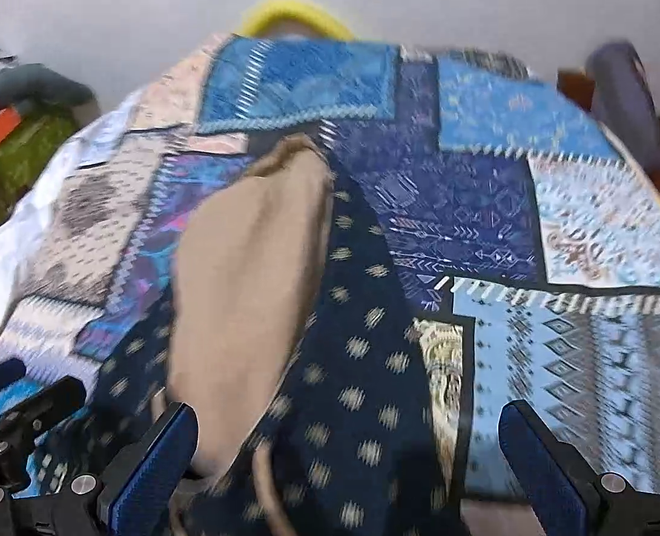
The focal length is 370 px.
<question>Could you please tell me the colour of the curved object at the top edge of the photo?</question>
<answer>Bright yellow</answer>
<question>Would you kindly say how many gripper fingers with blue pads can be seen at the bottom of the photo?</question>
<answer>Two gripper fingers with blue pads can be seen.</answer>
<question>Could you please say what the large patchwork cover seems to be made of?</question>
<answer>Printed fabric</answer>
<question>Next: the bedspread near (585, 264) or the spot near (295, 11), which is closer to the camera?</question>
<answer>the bedspread</answer>
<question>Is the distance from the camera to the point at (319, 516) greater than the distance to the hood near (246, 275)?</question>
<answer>nope</answer>
